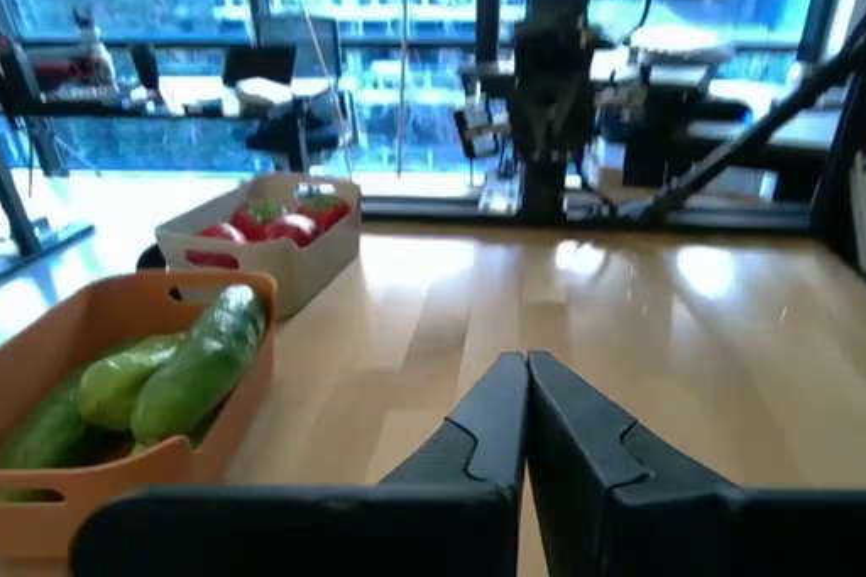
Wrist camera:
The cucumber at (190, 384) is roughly 38 mm across.
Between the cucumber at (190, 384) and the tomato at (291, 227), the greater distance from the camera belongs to the tomato.
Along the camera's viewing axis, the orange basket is 424 mm out.
